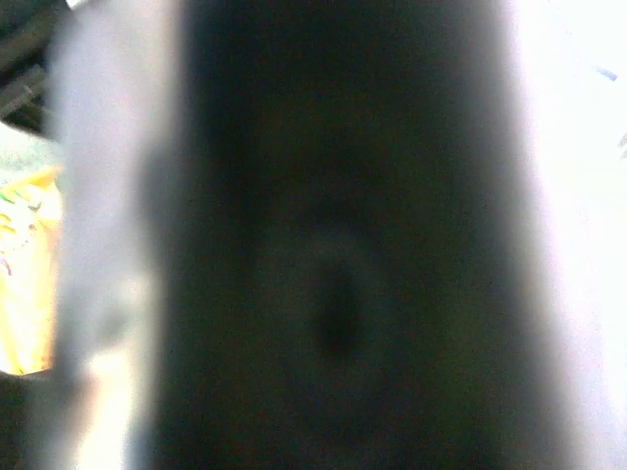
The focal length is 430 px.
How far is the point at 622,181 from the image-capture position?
337 mm

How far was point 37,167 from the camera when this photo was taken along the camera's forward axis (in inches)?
13.24

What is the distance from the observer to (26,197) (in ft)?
1.001

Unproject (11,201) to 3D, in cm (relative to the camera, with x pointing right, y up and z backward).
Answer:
(-21.6, 2.4, -30.3)

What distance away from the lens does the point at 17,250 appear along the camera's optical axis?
0.286 m

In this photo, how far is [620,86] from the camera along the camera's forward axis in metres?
0.408

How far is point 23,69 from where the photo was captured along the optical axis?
0.823ft

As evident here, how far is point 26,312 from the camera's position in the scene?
271 millimetres

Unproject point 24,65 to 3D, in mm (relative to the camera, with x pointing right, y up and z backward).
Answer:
(-171, 100, -250)

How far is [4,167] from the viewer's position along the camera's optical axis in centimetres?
33.5

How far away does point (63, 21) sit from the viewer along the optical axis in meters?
0.241
